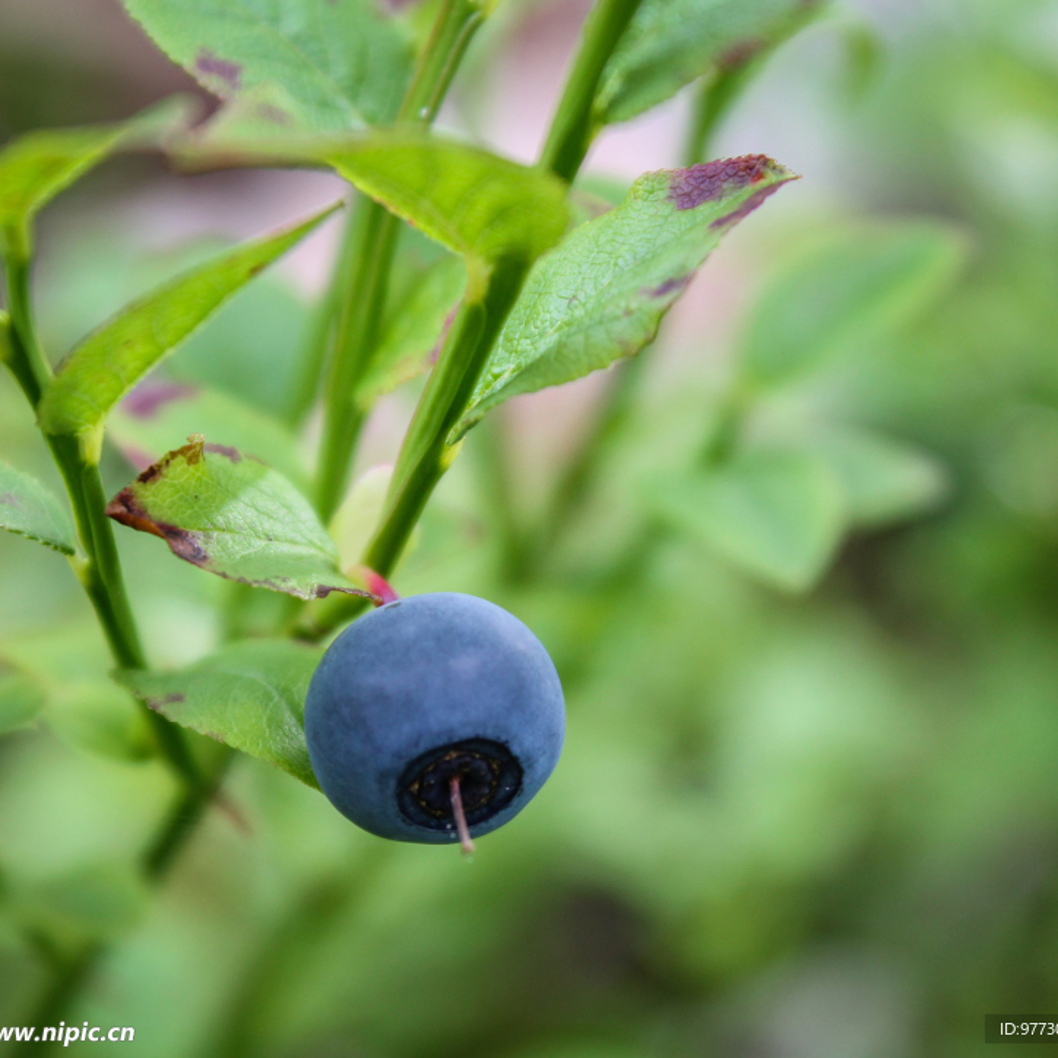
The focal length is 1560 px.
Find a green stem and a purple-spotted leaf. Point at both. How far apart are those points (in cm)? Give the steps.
Green stem: at (82, 493), depth: about 5.3 cm
Purple-spotted leaf: at (618, 276), depth: about 5.0 cm
Offset across the image: about 1.9 cm
Depth offset = 5.3 - 5.0 = 0.3 cm
Total distance = sqrt(offset across the image^2 + depth offset^2) = sqrt(1.9^2 + 0.3^2) = 1.9 cm
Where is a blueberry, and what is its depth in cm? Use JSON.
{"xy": [433, 719], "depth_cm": 5.0}
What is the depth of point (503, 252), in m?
0.05
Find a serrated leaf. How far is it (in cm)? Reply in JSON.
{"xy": [440, 192], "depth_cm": 4.5}
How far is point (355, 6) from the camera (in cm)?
6.0
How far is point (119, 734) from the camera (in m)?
0.07
